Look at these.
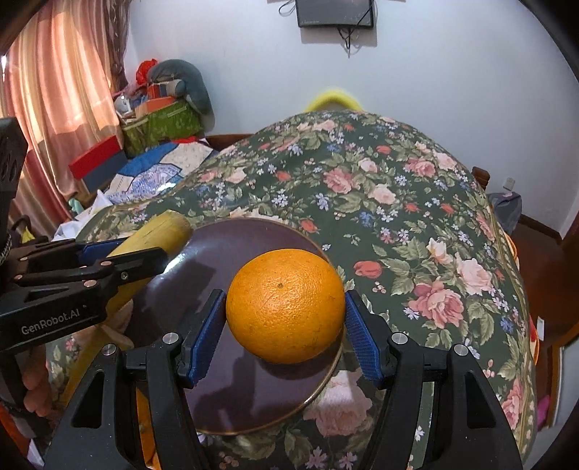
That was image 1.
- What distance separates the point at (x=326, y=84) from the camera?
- 1023 mm
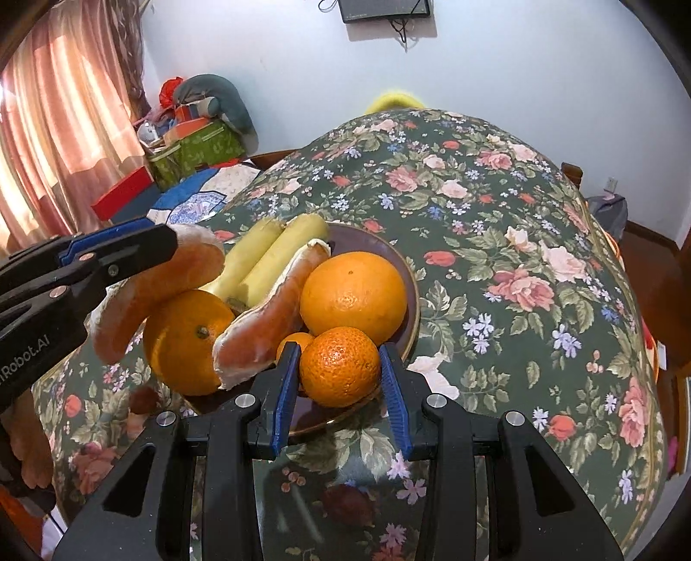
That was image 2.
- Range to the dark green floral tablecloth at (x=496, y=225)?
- 238 mm
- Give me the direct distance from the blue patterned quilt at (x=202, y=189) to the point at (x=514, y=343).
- 1002 mm
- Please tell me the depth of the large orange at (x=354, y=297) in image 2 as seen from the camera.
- 140 mm
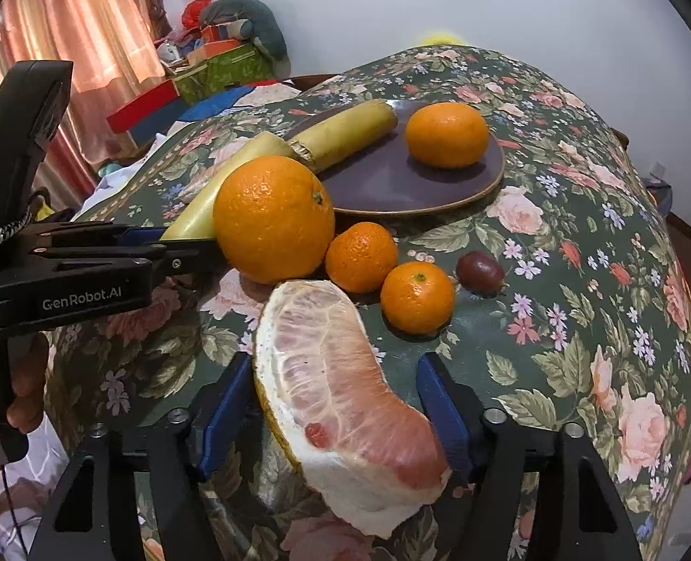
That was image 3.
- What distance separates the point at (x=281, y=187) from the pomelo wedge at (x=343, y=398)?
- 90 mm
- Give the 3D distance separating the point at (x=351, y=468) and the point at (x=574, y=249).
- 186 mm
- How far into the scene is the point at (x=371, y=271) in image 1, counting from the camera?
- 199 mm
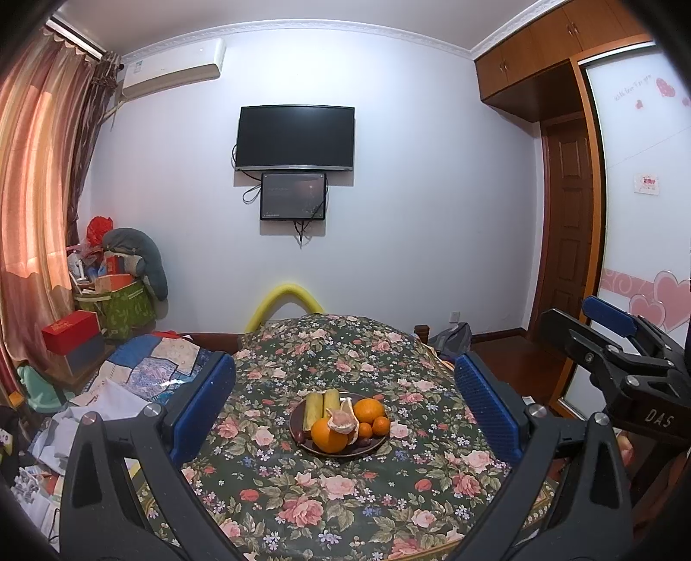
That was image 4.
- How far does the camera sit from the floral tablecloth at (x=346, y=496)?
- 292 mm
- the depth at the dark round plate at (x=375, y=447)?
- 394 mm
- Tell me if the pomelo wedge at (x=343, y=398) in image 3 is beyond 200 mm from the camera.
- nope
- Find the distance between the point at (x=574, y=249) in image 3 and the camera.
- 151 mm
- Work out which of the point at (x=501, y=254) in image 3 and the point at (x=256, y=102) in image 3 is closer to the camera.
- the point at (x=501, y=254) in image 3
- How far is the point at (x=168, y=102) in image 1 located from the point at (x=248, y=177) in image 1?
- 1342 mm
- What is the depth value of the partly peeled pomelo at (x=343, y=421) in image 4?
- 383 mm
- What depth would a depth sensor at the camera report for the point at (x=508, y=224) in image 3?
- 165 mm
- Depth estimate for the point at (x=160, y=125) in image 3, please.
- 819 mm
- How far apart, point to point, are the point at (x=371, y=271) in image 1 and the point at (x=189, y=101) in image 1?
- 1615 mm
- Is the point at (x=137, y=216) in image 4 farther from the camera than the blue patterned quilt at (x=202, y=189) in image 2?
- yep
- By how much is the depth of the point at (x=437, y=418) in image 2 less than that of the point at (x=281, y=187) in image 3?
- 54 mm
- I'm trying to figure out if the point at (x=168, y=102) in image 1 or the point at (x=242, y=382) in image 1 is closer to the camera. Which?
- the point at (x=242, y=382) in image 1
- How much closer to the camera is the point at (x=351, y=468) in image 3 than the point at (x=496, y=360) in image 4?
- 1709 mm
